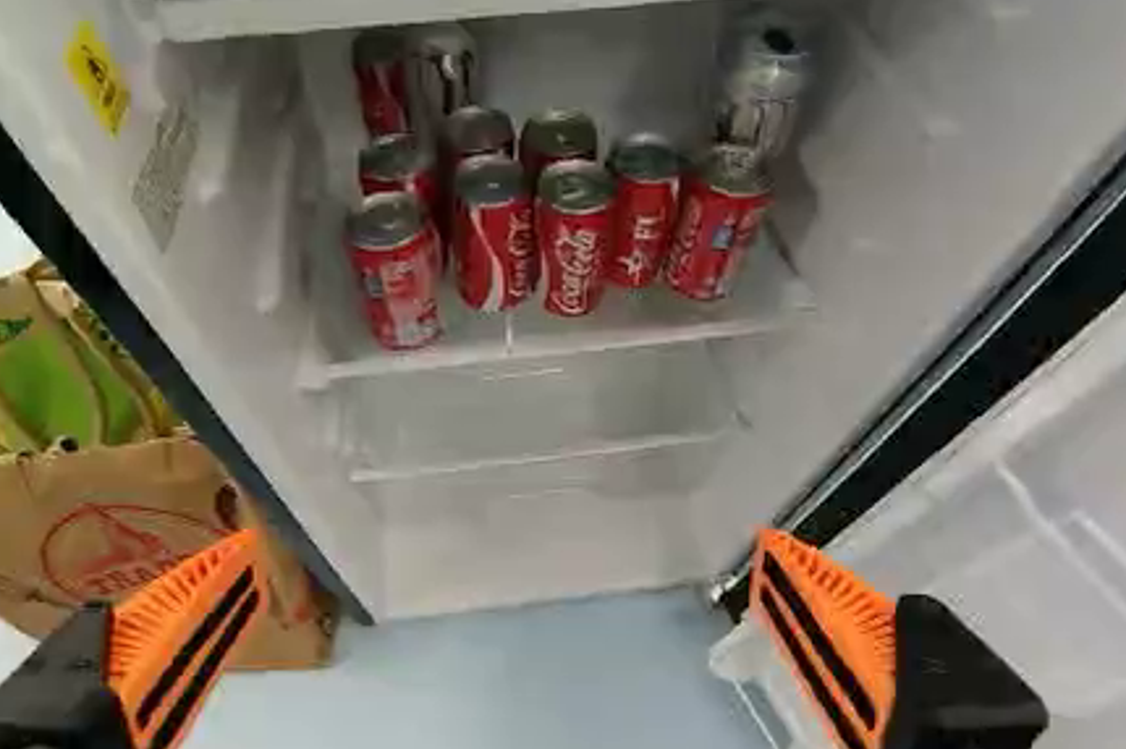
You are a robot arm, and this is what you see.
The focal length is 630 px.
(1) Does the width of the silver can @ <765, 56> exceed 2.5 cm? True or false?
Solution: True.
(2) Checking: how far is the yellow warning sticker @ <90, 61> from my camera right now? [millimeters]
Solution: 221 mm.
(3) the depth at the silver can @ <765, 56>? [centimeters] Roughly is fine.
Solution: That's 39 cm.
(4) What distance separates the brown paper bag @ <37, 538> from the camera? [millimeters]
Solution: It's 563 mm away.
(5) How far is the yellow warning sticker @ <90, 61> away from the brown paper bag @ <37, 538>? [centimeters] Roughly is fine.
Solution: The distance is about 50 cm.
